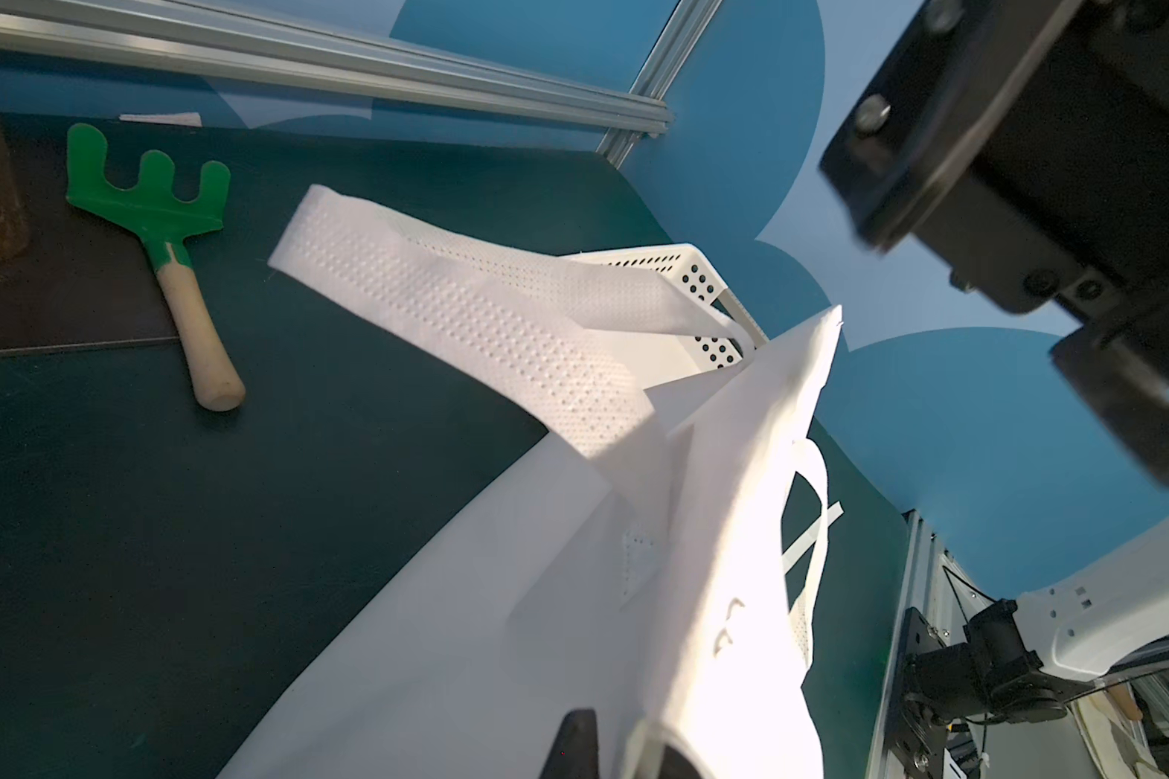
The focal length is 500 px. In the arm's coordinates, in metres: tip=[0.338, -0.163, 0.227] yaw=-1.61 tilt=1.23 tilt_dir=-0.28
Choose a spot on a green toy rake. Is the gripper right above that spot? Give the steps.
Green toy rake: pixel (142, 208)
Going straight down, the gripper lands at: (628, 705)
Offset right in the image ≈ -0.209 m
Offset up in the image ≈ 0.251 m
Image right, in the arm's axes = (cos(yaw), sin(yaw)) = (cos(-1.61), sin(-1.61)) = (-0.039, -0.999)
Image up, in the arm's axes = (-sin(yaw), cos(yaw)) = (0.999, -0.039)
Move = offset right * image right + offset up * image up = -0.209 * (-0.039, -0.999) + 0.251 * (0.999, -0.039) = (0.259, 0.199) m
Goal = tip + move = (0.338, -0.163) + (0.259, 0.199) = (0.597, 0.036) m
Distance to move = sqrt(0.259^2 + 0.199^2) = 0.327 m
Lined up (within 0.02 m)? 0.327 >= 0.02, so no
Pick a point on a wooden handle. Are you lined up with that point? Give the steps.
Wooden handle: pixel (216, 385)
Going straight down, the gripper lands at: (628, 705)
Offset right in the image ≈ -0.132 m
Offset up in the image ≈ 0.158 m
Image right, in the arm's axes = (cos(yaw), sin(yaw)) = (cos(-1.61), sin(-1.61)) = (-0.039, -0.999)
Image up, in the arm's axes = (-sin(yaw), cos(yaw)) = (0.999, -0.039)
Move = offset right * image right + offset up * image up = -0.132 * (-0.039, -0.999) + 0.158 * (0.999, -0.039) = (0.163, 0.126) m
Goal = tip + move = (0.338, -0.163) + (0.163, 0.126) = (0.501, -0.037) m
Distance to move = sqrt(0.163^2 + 0.126^2) = 0.206 m
Lined up (within 0.02 m)? 0.206 >= 0.02, so no
